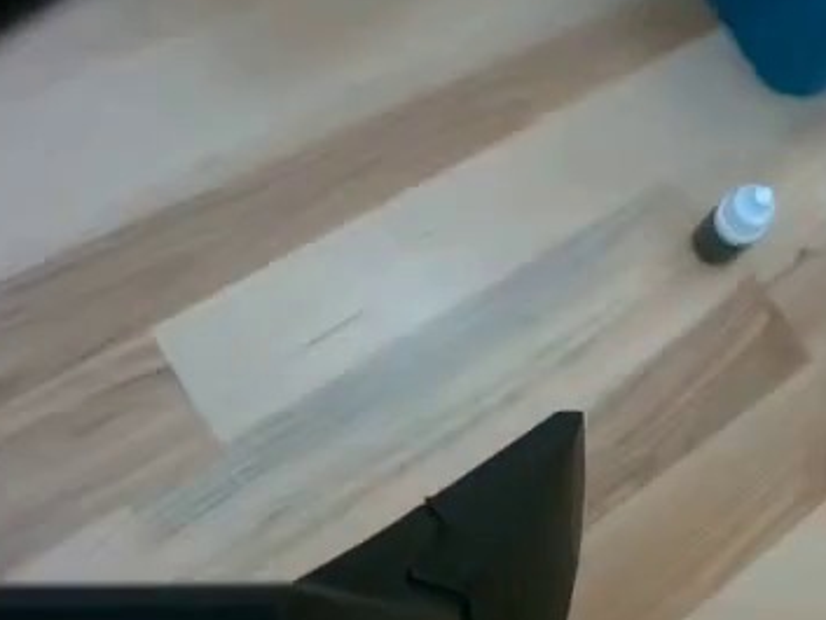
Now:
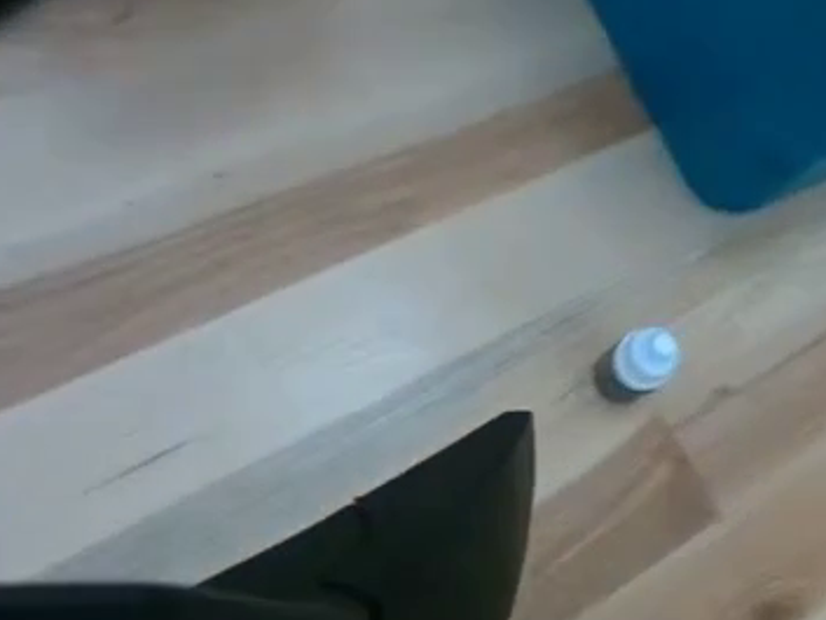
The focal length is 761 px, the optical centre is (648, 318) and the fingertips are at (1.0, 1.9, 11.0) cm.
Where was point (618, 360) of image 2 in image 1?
[720, 216]
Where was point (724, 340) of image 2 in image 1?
[803, 207]
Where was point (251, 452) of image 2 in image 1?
[413, 321]
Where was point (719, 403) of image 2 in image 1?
[803, 263]
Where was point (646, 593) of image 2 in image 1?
[754, 425]
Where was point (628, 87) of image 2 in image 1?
out of view
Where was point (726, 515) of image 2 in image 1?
[818, 359]
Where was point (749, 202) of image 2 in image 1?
[814, 85]
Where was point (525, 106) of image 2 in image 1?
[602, 15]
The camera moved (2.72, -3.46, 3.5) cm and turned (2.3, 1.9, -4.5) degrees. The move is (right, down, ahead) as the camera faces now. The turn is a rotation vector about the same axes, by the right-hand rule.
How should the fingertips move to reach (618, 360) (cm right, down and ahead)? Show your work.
Same point in image 1: (720, 216)
Lens distortion: small
Corrected for the turn = (720, 216) rotated by (-2.3, -1.9, 4.5) degrees = (701, 252)
Parallax in y = 252 - 360 = -108 px
Pixels from centre = 252 - 318 = -66 px
Depth = (focal length * move down - pixels from centre * move ahead) / parallax = (761 * (-3.46) - (-66) * 3.5) / (-108) = (-2633.06 - (-231)) / (-108) = -2402.06 / (-108) = 22.2 cm
Right of the camera = (x - centre x) * depth / focal length = (618 - 648) * 22.2 / 761 = -0.9 cm
Down from the camera = (y - centre y) * depth / focal length = (360 - 318) * 22.2 / 761 = 1.2 cm
Offset = (right, down, depth) - fingertips = (-0.9, 1.2, 22.2) - (1.0, 1.9, 11.0) = (-1.9, -0.7, 11.2) cm
If I closed now, would that point be between the fingertips? no
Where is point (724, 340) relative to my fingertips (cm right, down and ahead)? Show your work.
Same point in image 1: (803, 207)
Lens distortion: small
Corrected for the turn = (803, 207) rotated by (-2.3, -1.9, 4.5) degrees = (783, 250)
Parallax in y = 250 - 340 = -90 px
Pixels from centre = 250 - 318 = -68 px
Depth = (focal length * move down - pixels from centre * move ahead) / parallax = (761 * (-3.46) - (-68) * 3.5) / (-90) = (-2633.06 - (-238)) / (-90) = -2395.06 / (-90) = 26.6 cm
Right of the camera = (x - centre x) * depth / focal length = (724 - 648) * 26.6 / 761 = 2.7 cm
Down from the camera = (y - centre y) * depth / focal length = (340 - 318) * 26.6 / 761 = 0.8 cm
Offset = (right, down, depth) - fingertips = (2.7, 0.8, 26.6) - (1.0, 1.9, 11.0) = (1.7, -1.1, 15.6) cm
If I closed now, would that point be between the fingertips? no
